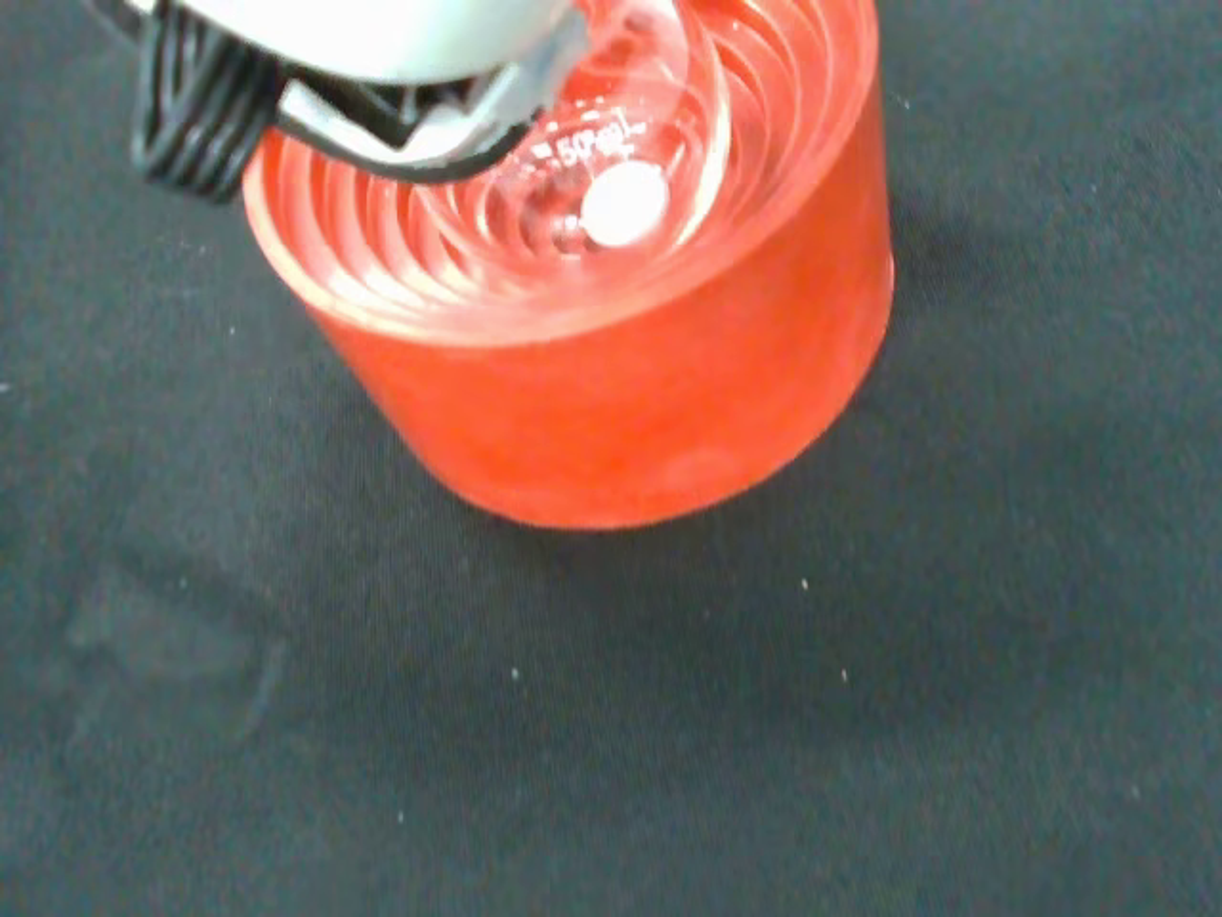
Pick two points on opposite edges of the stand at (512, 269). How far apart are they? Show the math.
Actual size: about 9.0 cm
Edges: (286, 283), (890, 246)
Size in pixels = sqrt((890 - 286)^2 + (283 - 246)^2) = 605 px
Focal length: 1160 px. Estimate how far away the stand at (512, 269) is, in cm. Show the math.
Distance from the camera = focal length * actual size / size in pixels = 1160 * 9.0 / 605 = 17.3 cm
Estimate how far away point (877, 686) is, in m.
0.161
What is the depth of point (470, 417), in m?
0.163
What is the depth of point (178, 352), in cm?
22.9
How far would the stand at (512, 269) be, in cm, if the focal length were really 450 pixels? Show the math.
Distance from the camera = focal length * actual size / size in pixels = 450 * 9.0 / 605 = 6.7 cm
